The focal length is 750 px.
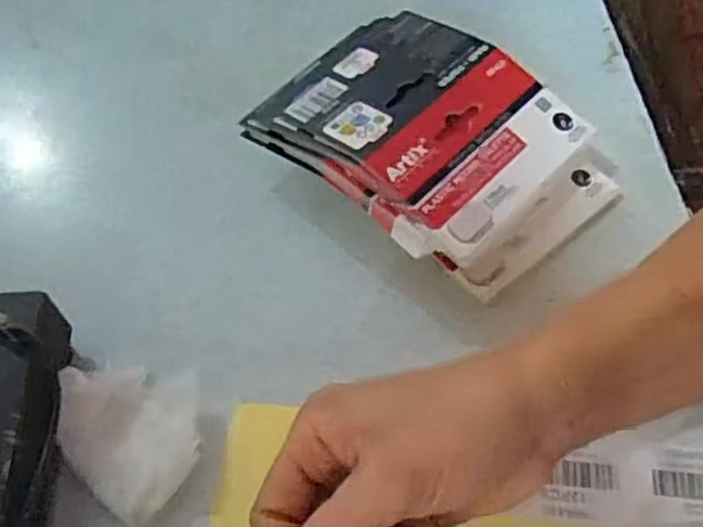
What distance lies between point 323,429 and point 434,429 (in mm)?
41

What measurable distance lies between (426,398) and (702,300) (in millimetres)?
111

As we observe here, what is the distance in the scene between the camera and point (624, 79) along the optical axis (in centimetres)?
45.2

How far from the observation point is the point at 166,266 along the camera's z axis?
0.390 metres

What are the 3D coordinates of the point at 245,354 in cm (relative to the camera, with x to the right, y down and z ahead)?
(-5.1, 4.3, 36.0)

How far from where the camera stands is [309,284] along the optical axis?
0.380 metres

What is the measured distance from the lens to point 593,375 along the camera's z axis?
258 mm

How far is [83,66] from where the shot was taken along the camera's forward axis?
473mm

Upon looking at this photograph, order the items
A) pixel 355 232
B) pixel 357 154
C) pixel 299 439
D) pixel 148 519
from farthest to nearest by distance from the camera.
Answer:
pixel 355 232 > pixel 357 154 > pixel 148 519 > pixel 299 439

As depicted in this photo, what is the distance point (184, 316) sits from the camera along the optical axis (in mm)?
372

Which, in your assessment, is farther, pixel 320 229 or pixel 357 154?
pixel 320 229

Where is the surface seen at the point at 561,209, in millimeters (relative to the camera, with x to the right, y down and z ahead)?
(108, -27, 384)

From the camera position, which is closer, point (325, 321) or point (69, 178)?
point (325, 321)

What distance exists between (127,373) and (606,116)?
297mm

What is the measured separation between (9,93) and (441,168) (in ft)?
0.924

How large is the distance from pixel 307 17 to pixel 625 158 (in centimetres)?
21.8

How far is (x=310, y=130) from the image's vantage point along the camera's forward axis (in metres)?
0.370

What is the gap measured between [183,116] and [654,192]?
273 millimetres

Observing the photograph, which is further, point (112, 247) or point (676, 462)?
point (112, 247)

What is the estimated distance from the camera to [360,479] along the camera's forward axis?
0.764 ft

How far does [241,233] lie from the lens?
1.309 ft

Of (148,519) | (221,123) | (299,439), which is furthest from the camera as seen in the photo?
(221,123)

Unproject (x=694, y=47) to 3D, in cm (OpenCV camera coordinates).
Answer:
(33.0, -20.7, 71.9)
